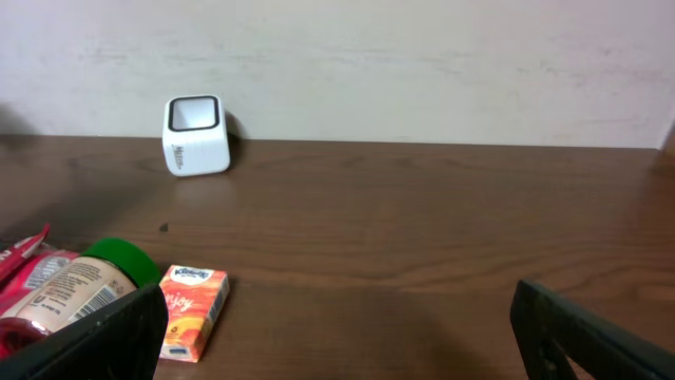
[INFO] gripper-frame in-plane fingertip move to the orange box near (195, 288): left: 11.5 centimetres, down: 11.9 centimetres
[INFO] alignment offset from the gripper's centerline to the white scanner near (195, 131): left: 19.9 centimetres, down: 5.5 centimetres
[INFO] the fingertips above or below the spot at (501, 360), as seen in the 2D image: above
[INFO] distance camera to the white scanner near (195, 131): 48.2 centimetres
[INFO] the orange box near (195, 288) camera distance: 27.9 centimetres
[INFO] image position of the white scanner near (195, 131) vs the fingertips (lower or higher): higher
